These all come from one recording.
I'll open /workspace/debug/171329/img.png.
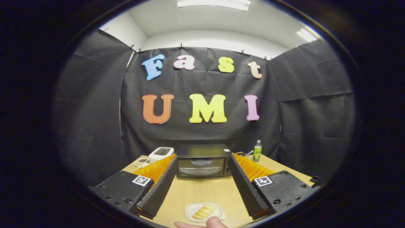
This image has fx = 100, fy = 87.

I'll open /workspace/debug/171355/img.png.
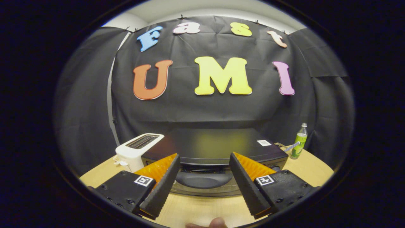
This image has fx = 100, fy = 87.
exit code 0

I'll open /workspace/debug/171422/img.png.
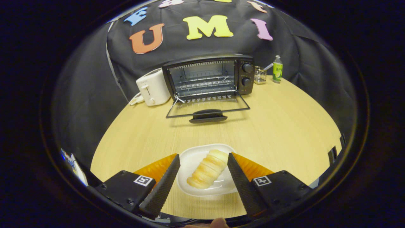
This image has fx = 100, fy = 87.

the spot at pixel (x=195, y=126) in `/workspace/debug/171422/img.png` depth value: 310 millimeters
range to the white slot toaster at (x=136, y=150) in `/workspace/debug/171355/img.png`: 229 millimeters
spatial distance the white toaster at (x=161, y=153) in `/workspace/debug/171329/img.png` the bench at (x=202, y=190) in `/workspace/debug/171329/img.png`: 344 millimeters
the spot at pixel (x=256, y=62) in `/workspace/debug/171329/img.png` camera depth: 1064 millimeters
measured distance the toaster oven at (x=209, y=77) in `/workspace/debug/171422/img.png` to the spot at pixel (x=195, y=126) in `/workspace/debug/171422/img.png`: 337 millimeters
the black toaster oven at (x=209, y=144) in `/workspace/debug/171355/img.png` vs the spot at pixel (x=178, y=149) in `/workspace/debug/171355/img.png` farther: The black toaster oven at (x=209, y=144) in `/workspace/debug/171355/img.png`
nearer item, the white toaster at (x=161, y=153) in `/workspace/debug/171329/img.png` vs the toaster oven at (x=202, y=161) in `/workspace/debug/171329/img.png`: The toaster oven
